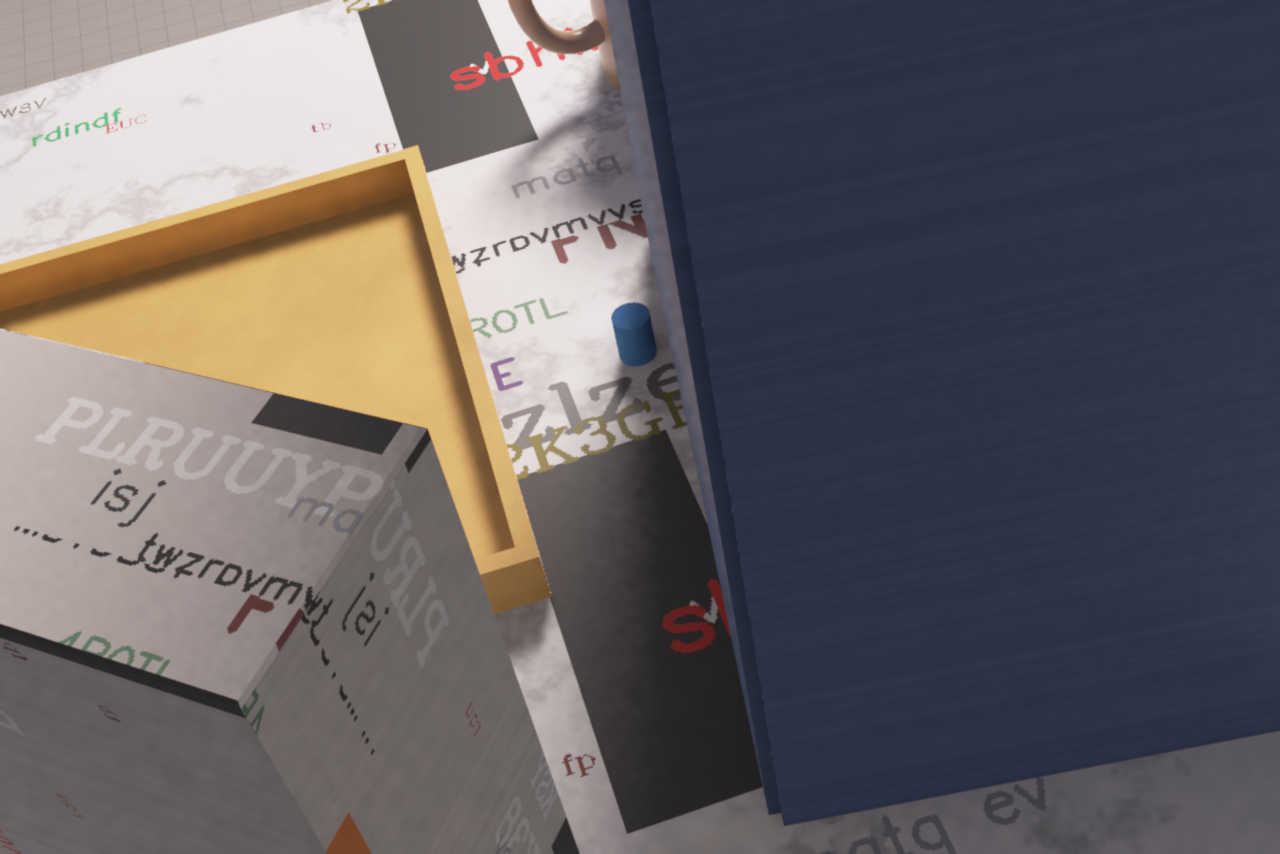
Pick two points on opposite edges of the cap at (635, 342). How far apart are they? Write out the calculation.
Physical size: about 2.3 cm
Endpoints: (627, 303), (640, 365)
Size in the image = sqrt((640 - 627)^2 + (365 - 303)^2) = 63 px
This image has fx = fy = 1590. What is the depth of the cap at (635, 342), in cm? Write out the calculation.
Depth = focal length * physical size / size in the image = 1590 * 2.3 / 63 = 58.0 cm
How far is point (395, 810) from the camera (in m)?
0.289
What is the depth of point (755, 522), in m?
0.347
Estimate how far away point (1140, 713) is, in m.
0.425
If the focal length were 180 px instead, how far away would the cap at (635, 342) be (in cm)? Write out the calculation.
Depth = focal length * physical size / size in the image = 180 * 2.3 / 63 = 6.6 cm
